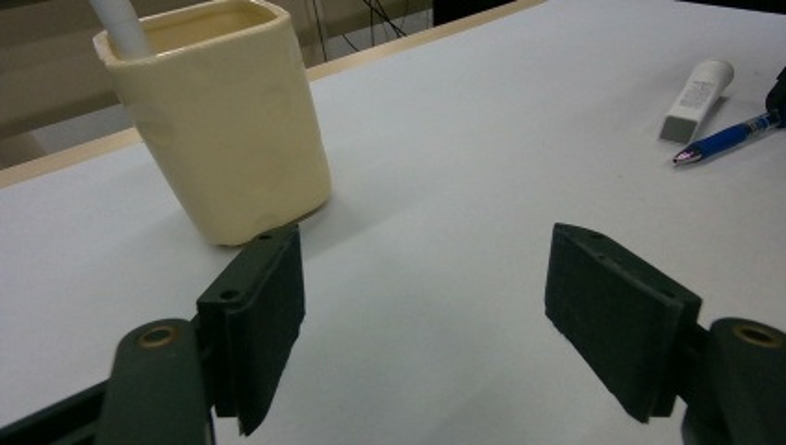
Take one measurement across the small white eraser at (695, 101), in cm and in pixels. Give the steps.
Actual span ≈ 2.0 cm
Opposite edges: (683, 93), (707, 109)
Span in pixels = √((707 − 683)² + (109 − 93)²) = 29 px
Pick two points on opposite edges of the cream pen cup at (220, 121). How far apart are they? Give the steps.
Actual span ≈ 8.1 cm
Opposite edges: (147, 145), (311, 93)
Span in pixels = √((311 − 147)² + (145 − 93)²) = 172 px
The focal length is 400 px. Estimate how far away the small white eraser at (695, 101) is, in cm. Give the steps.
Depth = focal length × actual span / span in pixels = 400 × 2.0 / 29 = 27.6 cm
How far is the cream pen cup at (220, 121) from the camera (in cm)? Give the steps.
Depth = focal length × actual span / span in pixels = 400 × 8.1 / 172 = 18.8 cm
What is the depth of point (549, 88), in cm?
35.1
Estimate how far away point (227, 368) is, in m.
0.070
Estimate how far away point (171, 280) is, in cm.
22.1
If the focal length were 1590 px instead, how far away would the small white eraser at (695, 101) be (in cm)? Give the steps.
Depth = focal length × actual span / span in pixels = 1590 × 2.0 / 29 = 109.7 cm
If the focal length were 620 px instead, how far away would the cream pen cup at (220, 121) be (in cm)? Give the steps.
Depth = focal length × actual span / span in pixels = 620 × 8.1 / 172 = 29.2 cm
